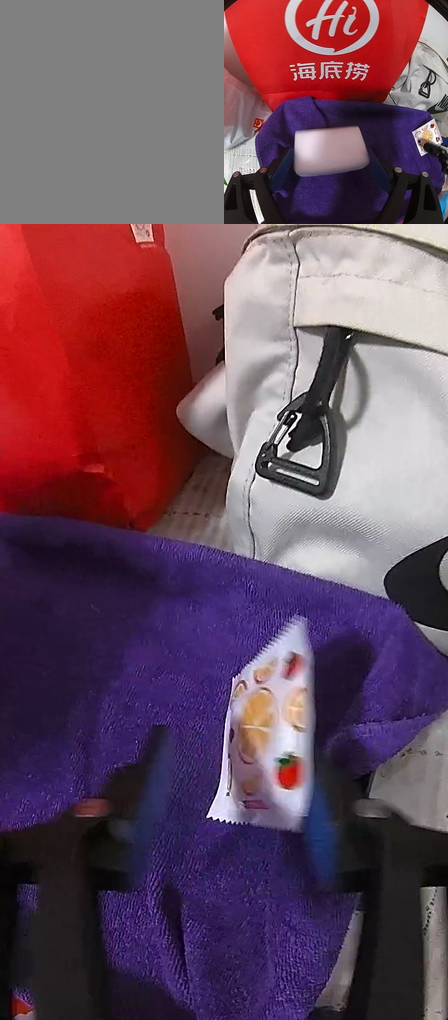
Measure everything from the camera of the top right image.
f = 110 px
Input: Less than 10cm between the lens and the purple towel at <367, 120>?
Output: No
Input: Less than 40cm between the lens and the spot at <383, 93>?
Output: Yes
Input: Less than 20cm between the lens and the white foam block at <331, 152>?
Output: Yes
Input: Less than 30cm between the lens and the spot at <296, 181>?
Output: Yes
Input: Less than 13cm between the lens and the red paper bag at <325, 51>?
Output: Yes
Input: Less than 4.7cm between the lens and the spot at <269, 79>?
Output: No
